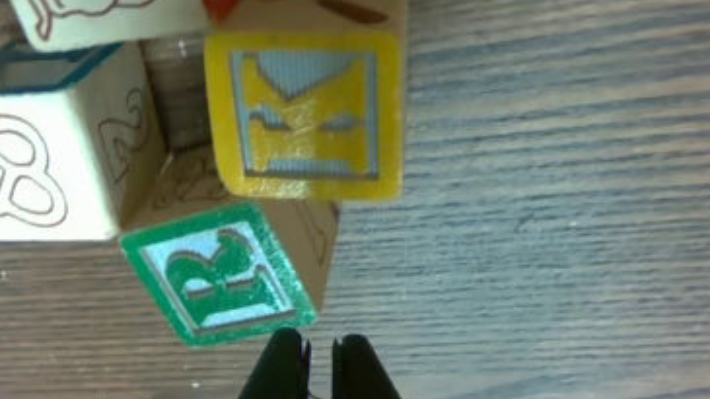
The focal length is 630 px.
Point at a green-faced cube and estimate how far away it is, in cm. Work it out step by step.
Pixel: (228, 253)
Edge pixels: (137, 217), (321, 301)
Span in pixels = sqrt((321 - 137)**2 + (301 - 217)**2) = 202 px
Actual span ~ 3.8 cm
Depth = focal length * actual span / span in pixels = 630 * 3.8 / 202 = 11.9 cm
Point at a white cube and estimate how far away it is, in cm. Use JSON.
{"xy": [41, 127], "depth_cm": 10.6}
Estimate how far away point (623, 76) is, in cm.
12.1
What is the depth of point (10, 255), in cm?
16.3
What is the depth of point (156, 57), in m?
0.131
